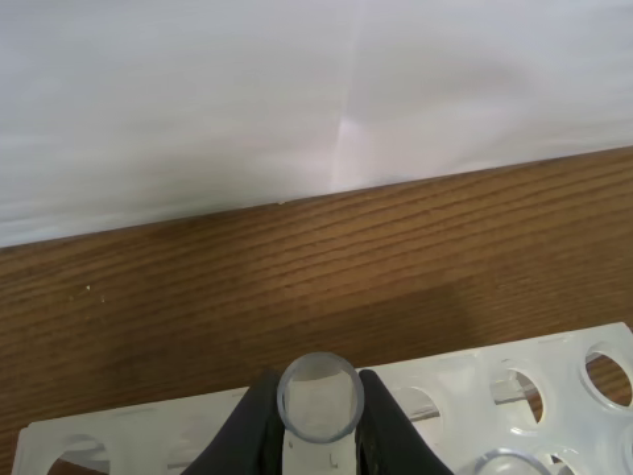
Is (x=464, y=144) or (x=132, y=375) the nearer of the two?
(x=132, y=375)

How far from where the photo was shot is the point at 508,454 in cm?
11.5

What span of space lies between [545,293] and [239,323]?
0.17m

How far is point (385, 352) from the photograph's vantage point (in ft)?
0.72

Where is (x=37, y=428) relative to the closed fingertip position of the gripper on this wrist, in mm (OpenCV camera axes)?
(-72, 13, 12)

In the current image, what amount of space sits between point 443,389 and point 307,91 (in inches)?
6.01

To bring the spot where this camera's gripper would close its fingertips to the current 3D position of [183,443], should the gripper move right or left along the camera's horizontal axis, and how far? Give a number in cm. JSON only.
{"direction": "left", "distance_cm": 3.4}

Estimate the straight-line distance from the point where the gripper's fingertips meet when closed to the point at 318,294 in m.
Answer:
0.14

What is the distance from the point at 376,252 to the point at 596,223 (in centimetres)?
15.1

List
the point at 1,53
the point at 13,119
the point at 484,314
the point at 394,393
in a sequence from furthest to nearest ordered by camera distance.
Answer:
the point at 484,314
the point at 13,119
the point at 1,53
the point at 394,393

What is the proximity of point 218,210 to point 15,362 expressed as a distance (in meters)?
0.13

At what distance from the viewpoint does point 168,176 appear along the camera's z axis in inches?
9.20

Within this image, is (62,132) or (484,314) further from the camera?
(484,314)

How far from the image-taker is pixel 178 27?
0.564 feet

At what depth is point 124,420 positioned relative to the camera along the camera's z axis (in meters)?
0.11

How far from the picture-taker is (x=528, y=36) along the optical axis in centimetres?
22.1

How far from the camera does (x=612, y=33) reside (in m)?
0.23

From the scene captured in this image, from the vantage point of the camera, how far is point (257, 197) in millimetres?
264

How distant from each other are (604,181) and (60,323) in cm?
35.8

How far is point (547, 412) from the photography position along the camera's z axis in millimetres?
121

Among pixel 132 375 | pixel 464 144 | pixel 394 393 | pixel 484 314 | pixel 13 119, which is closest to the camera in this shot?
pixel 394 393

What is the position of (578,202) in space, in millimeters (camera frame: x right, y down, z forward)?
(178, -24, 288)

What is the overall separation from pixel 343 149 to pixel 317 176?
24 millimetres

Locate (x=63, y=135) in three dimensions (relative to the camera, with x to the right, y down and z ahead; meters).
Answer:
(-0.117, -0.048, 0.198)

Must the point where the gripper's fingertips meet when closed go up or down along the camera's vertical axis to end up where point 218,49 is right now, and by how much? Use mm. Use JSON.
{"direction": "up", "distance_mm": 117}

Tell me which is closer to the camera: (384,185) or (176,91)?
(176,91)

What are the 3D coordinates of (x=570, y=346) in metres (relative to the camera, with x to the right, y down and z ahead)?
(0.078, 0.034, 0.130)
